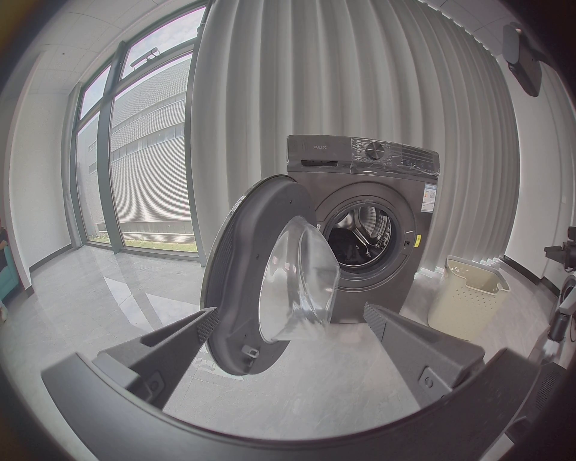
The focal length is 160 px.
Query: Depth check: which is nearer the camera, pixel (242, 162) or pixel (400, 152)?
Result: pixel (400, 152)
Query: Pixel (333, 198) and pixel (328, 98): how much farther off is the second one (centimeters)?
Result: about 21.2 cm
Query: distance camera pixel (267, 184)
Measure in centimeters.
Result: about 23.9 cm
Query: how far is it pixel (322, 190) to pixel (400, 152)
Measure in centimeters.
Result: about 31.7 cm
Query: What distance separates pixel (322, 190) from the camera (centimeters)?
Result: about 51.2 cm
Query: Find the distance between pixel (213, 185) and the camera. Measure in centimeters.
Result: about 94.2 cm
